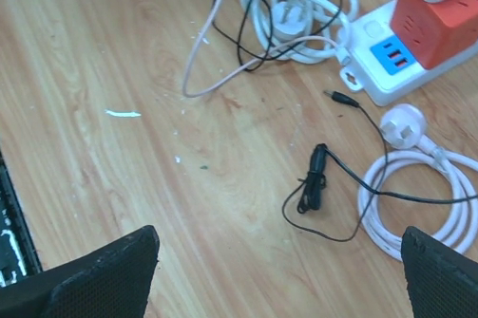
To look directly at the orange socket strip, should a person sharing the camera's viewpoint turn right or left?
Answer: right
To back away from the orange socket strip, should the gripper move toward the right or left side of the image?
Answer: left
